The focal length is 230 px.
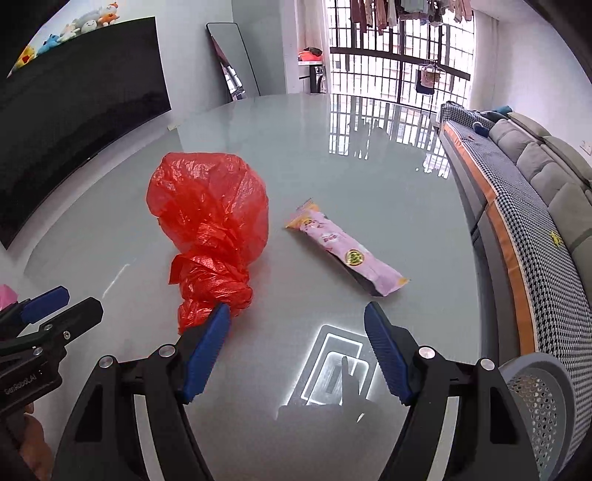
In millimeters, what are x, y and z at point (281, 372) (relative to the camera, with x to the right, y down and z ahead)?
(-12, 85, 145)

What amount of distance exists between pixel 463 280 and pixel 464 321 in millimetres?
47

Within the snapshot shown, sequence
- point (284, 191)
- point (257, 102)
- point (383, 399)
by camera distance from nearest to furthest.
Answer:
point (383, 399) → point (284, 191) → point (257, 102)

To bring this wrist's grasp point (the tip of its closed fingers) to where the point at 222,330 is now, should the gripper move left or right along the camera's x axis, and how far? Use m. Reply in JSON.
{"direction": "left", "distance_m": 0.037}

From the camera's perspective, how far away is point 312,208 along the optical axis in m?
0.240

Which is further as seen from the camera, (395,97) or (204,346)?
(395,97)

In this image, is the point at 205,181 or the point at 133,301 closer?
the point at 205,181

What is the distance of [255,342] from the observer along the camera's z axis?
0.529ft

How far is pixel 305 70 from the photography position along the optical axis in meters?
2.151

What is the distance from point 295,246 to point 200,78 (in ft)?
6.680

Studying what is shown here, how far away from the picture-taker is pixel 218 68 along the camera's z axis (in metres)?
1.492

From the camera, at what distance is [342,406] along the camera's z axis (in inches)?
4.97

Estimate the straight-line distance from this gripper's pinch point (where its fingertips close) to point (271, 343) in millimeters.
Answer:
49

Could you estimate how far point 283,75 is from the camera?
1722 millimetres

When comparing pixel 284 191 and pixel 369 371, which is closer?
pixel 369 371

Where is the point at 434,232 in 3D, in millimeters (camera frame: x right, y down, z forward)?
(159, -24, 230)

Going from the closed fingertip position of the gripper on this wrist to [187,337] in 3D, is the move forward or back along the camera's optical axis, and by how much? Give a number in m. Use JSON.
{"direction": "back", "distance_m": 0.048}

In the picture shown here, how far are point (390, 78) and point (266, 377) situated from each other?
13.147ft

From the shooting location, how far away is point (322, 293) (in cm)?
18.8

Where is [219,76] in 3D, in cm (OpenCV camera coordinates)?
(-72.7, -165.0, 155.4)

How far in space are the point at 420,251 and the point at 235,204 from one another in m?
0.184

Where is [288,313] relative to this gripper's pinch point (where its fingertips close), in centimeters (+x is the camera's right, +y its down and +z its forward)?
(-0.8, 1.1, 4.8)

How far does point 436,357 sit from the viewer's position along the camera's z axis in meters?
0.067

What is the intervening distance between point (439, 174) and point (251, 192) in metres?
0.341

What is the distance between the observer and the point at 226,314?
0.107m

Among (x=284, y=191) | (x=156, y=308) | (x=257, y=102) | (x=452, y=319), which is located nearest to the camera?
(x=452, y=319)

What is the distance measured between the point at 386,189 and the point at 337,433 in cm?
28.7
